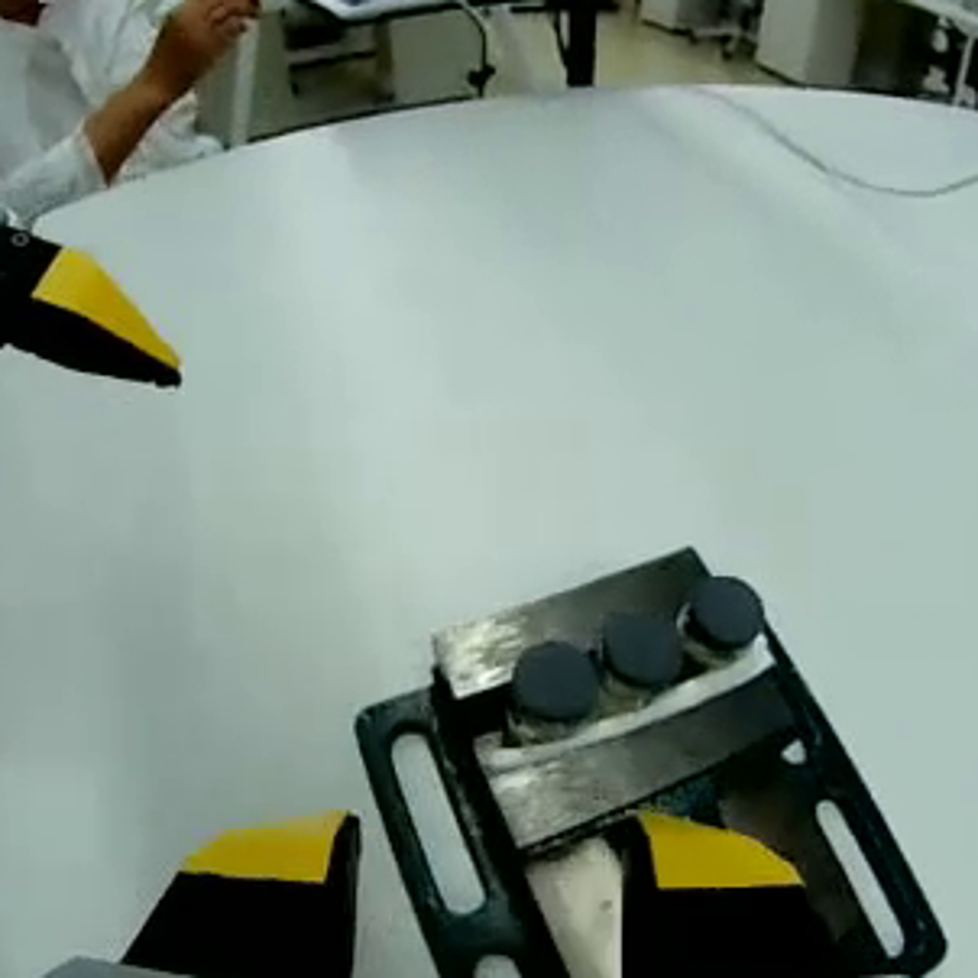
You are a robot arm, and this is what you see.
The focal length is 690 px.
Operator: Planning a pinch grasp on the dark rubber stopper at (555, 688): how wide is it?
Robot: About 1.8 cm.
